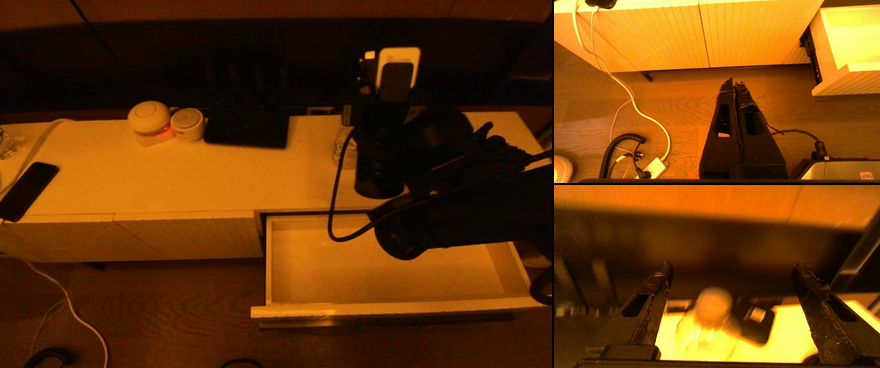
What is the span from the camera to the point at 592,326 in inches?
11.71

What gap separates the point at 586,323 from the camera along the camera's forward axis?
0.988 feet

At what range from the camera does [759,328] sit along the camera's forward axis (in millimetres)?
377

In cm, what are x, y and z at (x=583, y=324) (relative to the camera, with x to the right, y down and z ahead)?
(-24.7, 8.8, 29.8)

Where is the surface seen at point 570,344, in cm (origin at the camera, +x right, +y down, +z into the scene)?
(-24.1, 11.1, 26.6)

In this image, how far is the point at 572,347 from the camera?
0.263 meters

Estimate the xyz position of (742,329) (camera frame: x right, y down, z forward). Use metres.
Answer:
(0.055, 0.118, 0.367)

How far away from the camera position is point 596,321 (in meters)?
0.307

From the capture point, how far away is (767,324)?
390 mm

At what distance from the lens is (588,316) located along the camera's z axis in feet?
1.029

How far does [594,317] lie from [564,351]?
0.232 ft

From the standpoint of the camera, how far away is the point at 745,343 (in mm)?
340
